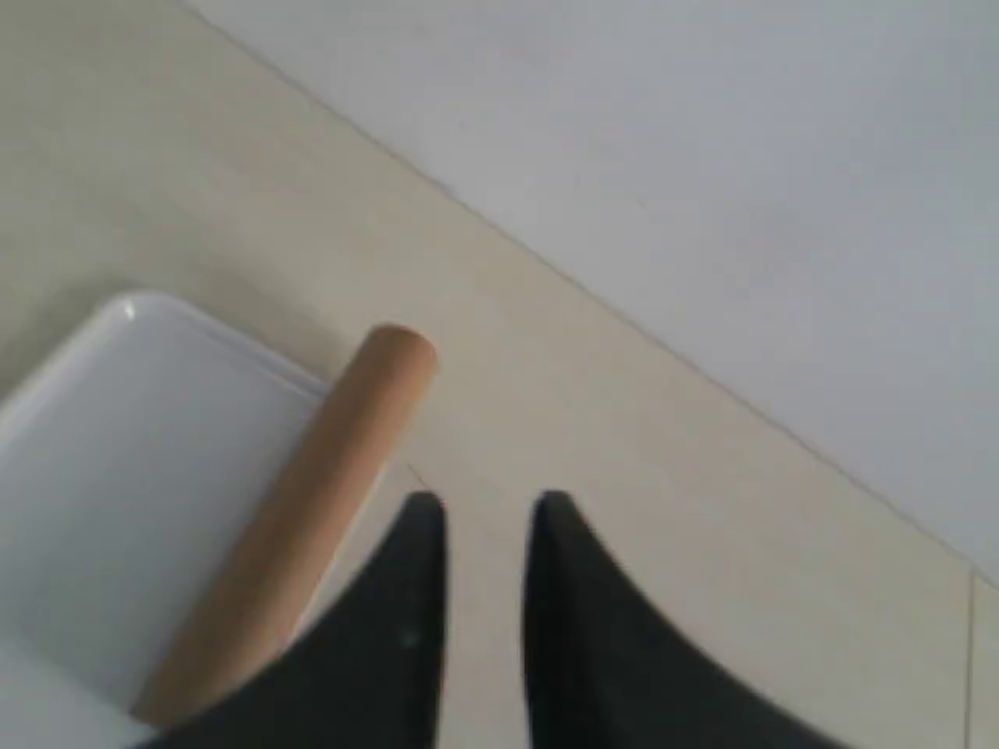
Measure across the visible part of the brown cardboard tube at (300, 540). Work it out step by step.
True size ≈ 4.7 cm
Endpoints: (257, 513), (330, 559)
Size in pixels = sqrt((330 - 257)^2 + (559 - 513)^2) = 86 px
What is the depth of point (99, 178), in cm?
52.0
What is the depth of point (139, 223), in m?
0.514
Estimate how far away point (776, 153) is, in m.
0.496
